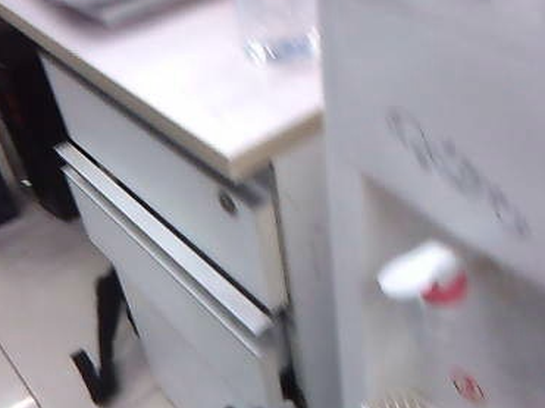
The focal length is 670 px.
Measured from the camera, the closer of the spot at (366, 373) and the spot at (97, 153) is the spot at (366, 373).
The range from the camera to the spot at (182, 363) is 98.4 centimeters.
The actual distance between the spot at (182, 363) and the spot at (135, 363) is close to 34.3 centimeters.
In camera coordinates, the spot at (441, 219) has a depth of 32.1 centimeters.
Looking at the spot at (135, 363) and the spot at (532, 379), the one further back is the spot at (135, 363).
